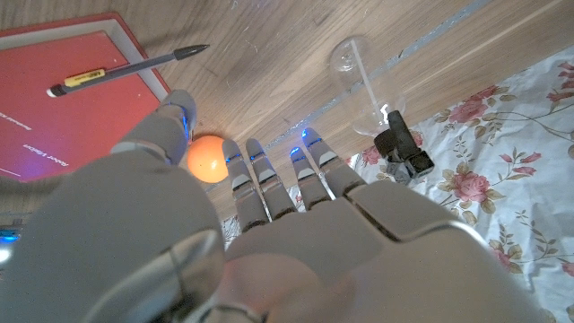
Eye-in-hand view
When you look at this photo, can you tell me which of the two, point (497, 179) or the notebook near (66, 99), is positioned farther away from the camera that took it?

point (497, 179)

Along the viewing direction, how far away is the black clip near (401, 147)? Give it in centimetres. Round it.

18

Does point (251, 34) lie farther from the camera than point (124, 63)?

yes

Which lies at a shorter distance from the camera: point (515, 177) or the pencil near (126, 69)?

pencil near (126, 69)

